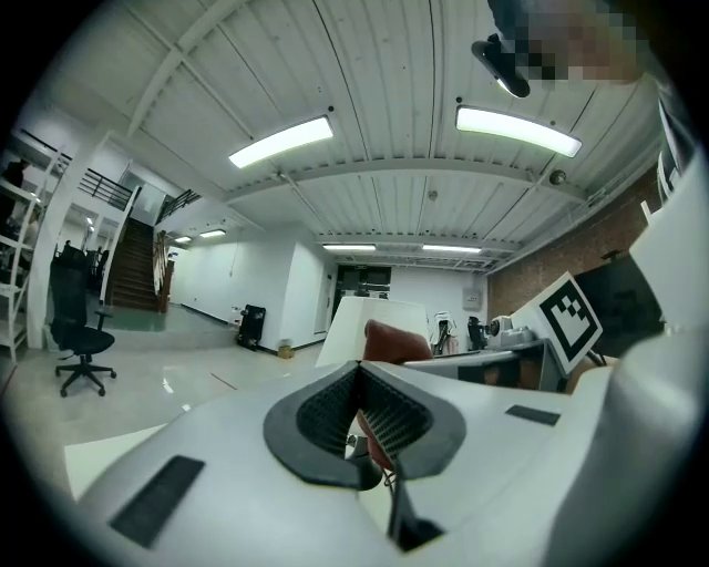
1. Depth of pixel (393,321) from the viewer? Tell me briefly.
The depth of pixel (393,321) is 0.21 m.
2. Is it pixel (335,409) or pixel (351,229) that's closer to the camera? Use a full sentence.
For pixel (335,409) versus pixel (351,229), closer to the camera is pixel (335,409).
3. distance from pixel (335,409) to pixel (440,206)? Use a full sentence.
The direct distance between pixel (335,409) and pixel (440,206) works out to 2.97 m.
4. How far does the camera sit from pixel (440,206)? Tell me briefly.
Looking through the camera, pixel (440,206) is about 2.38 m away.
5. Is pixel (232,294) nearer to the camera than pixel (389,166), or the other way round? Use a full sentence.
Between pixel (232,294) and pixel (389,166), the nearer to the camera turns out to be pixel (389,166).
6. Range to pixel (377,196)? Use a full sentence.
The distance from the camera to pixel (377,196) comes out to 2.43 m.
7. Pixel (389,166) to pixel (232,294), how far? Use a full sentence.
Taking depth into account, pixel (389,166) and pixel (232,294) are 4.00 m apart.
